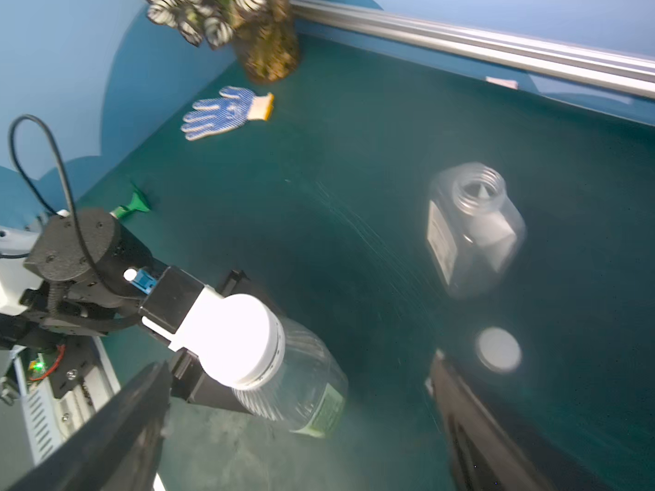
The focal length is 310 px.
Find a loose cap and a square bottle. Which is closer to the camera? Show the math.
Loose cap: at (499, 350), depth ≈ 32.8 cm
Square bottle: at (473, 227), depth ≈ 27.0 cm
Compare the depths: 27.0 < 32.8
Answer: square bottle
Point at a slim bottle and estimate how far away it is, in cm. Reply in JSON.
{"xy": [308, 395], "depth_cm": 18.5}
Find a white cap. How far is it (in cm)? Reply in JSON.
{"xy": [241, 343], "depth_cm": 14.7}
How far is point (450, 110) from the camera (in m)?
0.53
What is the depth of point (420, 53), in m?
0.61
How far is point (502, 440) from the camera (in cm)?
6.9
